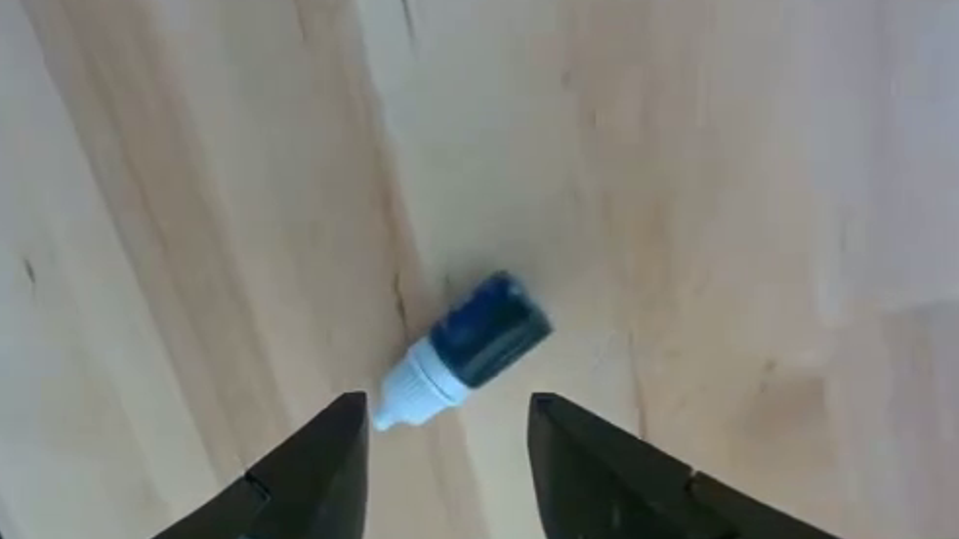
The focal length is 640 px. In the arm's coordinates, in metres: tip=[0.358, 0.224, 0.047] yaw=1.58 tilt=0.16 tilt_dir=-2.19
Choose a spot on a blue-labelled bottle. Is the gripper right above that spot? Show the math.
Blue-labelled bottle: pixel (493, 329)
Going straight down, the gripper lands at: (469, 355)
Offset right in the picture ≈ 0.005 m
Offset up in the picture ≈ 0.006 m
Picture right, in the arm's axes = (cos(yaw), sin(yaw)) = (cos(1.58), sin(1.58)) = (-0.009, 1.000)
Picture up, in the arm's axes = (-sin(yaw), cos(yaw)) = (-1.000, -0.009)
Move = offset right × picture right + offset up × picture up = 0.005 × (-0.009, 1.000) + 0.006 × (-1.000, -0.009) = (-0.006, 0.005) m
Target = tip + move = (0.358, 0.224) + (-0.006, 0.005) = (0.352, 0.229) m
Length of the move = √((-0.006)² + 0.005²) = 0.008 m
Lined up (within 0.02 m)? 0.008 < 0.02, so yes
